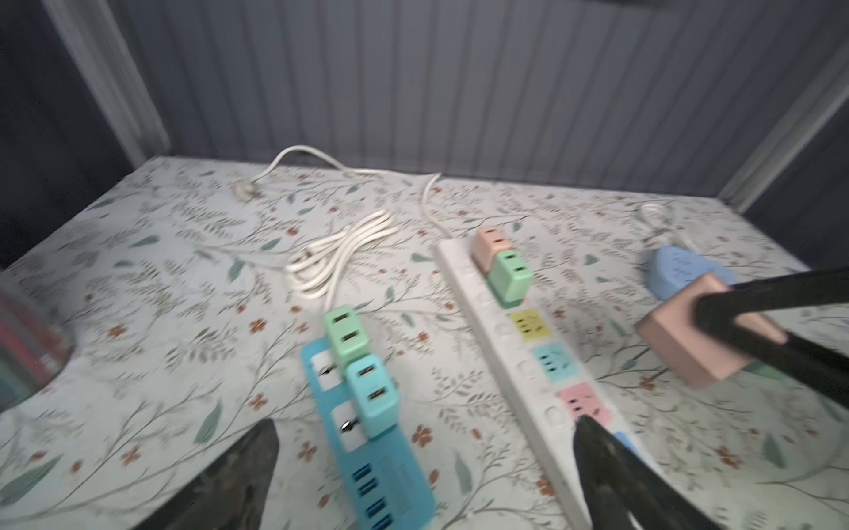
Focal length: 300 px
<question>If someone named the wrong side of the white power strip at [549, 389] for the plug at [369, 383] from the camera's view, which side would a correction say: left or right?</question>
<answer>Left</answer>
<question>Cutting a strip off one side of this photo to lose the white power strip at [549, 389] but keep the blue power strip at [390, 494], which side should I cut, right or left?</question>
<answer>Right</answer>
